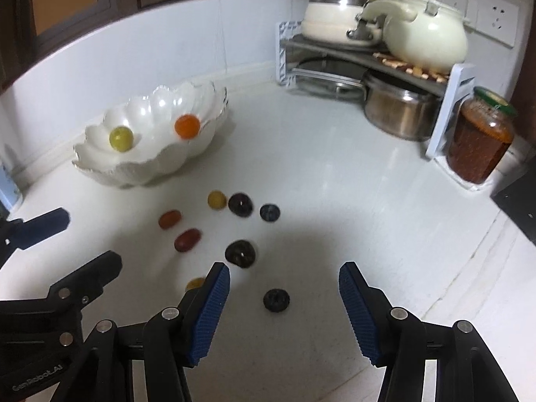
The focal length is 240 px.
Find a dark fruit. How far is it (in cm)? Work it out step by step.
Position in the image: (240, 253)
Edge pixels: (228, 246), (255, 259)
Size in pixels = √((255 − 228)² + (259 − 246)²) = 30 px
True size ≈ 2.8 cm
Depth = focal length × true size / size in pixels = 240 × 2.8 / 30 = 22.4 cm
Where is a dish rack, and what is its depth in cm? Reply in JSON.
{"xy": [460, 84], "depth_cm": 24.2}
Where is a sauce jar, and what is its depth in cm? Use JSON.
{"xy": [484, 126], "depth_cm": 23.9}
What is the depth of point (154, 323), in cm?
6.5
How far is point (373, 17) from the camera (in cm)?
30.1
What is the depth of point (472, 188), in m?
0.296
